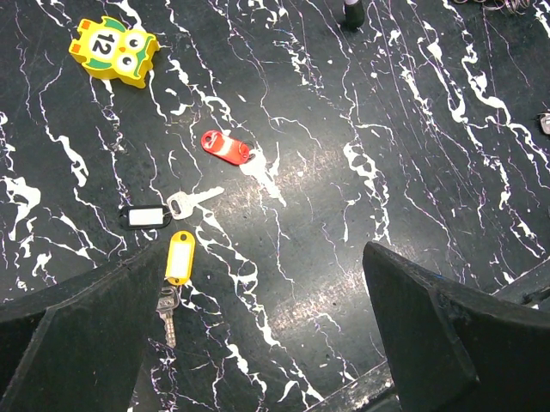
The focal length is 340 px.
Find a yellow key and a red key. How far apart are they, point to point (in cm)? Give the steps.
Yellow key: at (179, 256), depth ≈ 30.5 cm
Red key: at (225, 146), depth ≈ 32.3 cm
Difference across the image ≈ 11.0 cm
Depth difference = 32.3 - 30.5 = 1.8 cm
Total distance = sqrt(difference across the image^2 + depth difference^2) = sqrt(11.0^2 + 1.8^2) = 11.1 cm
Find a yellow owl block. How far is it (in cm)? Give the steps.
Location: (114, 51)
Opposite edges: (101, 79), (124, 25)
Span in pixels = sqrt((124 - 101)^2 + (79 - 25)^2) = 59 px
Real span ≈ 5.5 cm
Distance from the camera = focal length * real span / span in pixels = 340 * 5.5 / 59 = 31.7 cm
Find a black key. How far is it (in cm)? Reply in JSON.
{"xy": [143, 215], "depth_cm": 30.7}
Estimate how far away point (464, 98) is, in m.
0.36
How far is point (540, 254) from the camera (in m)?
0.35
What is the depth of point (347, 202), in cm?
33.3
